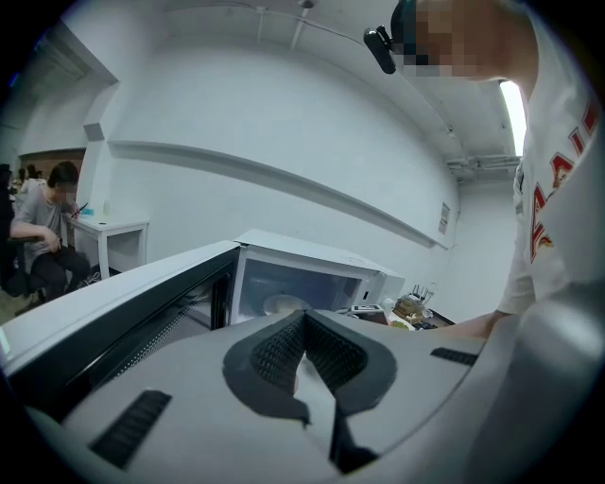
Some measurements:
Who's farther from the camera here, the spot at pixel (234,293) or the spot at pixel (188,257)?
the spot at pixel (234,293)

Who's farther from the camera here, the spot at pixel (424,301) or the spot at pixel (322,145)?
the spot at pixel (424,301)

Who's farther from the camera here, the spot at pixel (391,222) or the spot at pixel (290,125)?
the spot at pixel (391,222)

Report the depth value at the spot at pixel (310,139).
113.3 cm

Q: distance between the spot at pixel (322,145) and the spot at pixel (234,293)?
139.1 cm

